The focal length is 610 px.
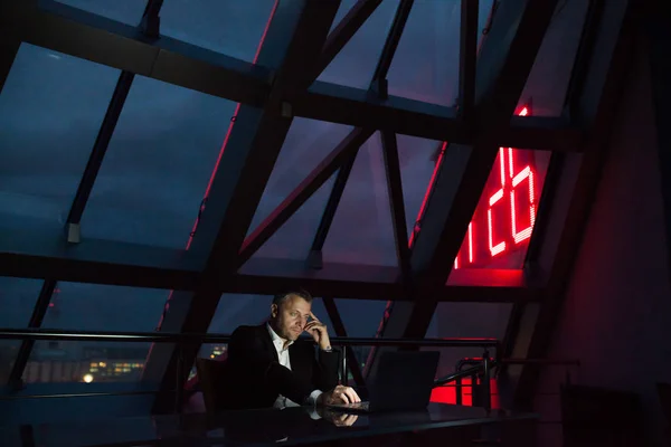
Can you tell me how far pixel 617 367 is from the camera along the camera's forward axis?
6.87 m

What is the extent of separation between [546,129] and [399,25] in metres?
2.10

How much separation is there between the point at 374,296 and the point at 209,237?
2.28 m

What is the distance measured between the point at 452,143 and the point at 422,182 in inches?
28.6

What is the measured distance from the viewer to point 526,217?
7098 mm

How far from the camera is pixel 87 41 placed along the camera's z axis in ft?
14.9

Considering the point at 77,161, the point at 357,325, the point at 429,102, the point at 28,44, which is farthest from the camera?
the point at 357,325

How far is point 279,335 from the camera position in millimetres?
2959

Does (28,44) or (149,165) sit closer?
(28,44)

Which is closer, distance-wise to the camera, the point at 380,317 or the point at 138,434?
the point at 138,434

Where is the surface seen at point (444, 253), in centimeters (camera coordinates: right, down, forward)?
(130, 35, 727)

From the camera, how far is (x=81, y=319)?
6.57 meters

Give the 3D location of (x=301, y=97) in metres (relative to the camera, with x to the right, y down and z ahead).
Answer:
(-0.31, -1.15, 5.59)

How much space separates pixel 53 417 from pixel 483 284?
530 centimetres

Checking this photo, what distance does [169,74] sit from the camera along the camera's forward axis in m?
5.02

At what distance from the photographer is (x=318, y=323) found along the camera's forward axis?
3055 millimetres

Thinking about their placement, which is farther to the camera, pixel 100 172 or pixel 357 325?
pixel 357 325

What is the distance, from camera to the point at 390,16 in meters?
6.38

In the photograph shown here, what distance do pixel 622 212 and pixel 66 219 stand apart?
6019 mm

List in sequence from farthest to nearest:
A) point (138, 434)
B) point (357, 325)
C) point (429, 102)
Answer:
point (357, 325), point (429, 102), point (138, 434)

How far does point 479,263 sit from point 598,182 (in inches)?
69.0

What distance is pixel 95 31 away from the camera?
178 inches

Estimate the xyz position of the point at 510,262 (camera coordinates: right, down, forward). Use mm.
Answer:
(2425, 535, 8453)
